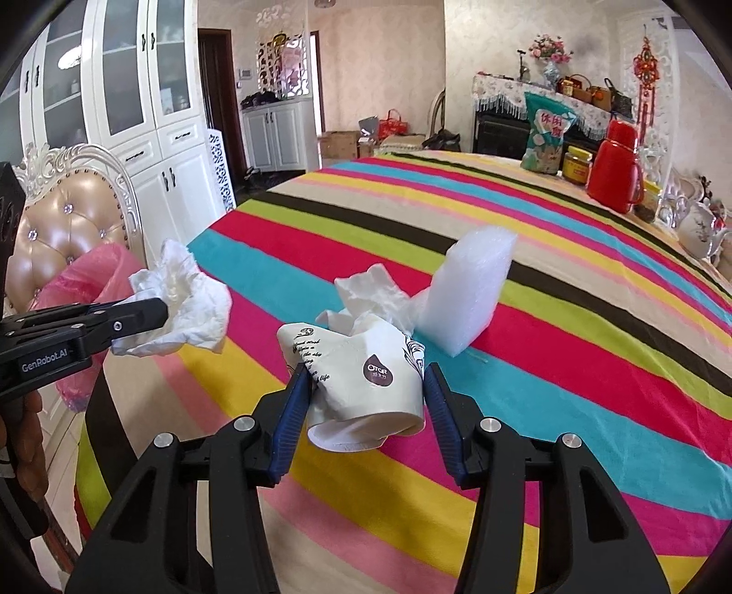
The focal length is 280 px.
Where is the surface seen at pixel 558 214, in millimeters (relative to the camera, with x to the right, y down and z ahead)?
(348, -160, 412)

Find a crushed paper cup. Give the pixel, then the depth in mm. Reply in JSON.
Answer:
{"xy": [361, 379], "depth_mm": 102}

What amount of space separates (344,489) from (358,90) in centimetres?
438.7

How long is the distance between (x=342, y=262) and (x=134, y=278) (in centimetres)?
20.7

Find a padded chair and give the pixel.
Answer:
(69, 229)

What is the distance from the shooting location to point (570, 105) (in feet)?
4.580

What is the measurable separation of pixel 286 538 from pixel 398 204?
427mm

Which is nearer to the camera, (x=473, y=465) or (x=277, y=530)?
(x=473, y=465)

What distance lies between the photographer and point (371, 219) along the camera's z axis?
1.234ft

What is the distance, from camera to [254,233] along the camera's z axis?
1.188ft

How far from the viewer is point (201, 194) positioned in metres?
1.585

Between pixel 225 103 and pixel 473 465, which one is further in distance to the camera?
pixel 225 103

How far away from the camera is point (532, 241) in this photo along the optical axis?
13.12 inches

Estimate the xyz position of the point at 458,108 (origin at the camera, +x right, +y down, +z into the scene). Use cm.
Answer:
(81.6, -174.8, 201.3)

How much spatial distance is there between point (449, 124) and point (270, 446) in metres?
2.785

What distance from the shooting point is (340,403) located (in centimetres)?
9.9

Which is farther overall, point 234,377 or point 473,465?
point 234,377

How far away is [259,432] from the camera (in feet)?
0.237

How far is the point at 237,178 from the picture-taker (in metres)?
2.808
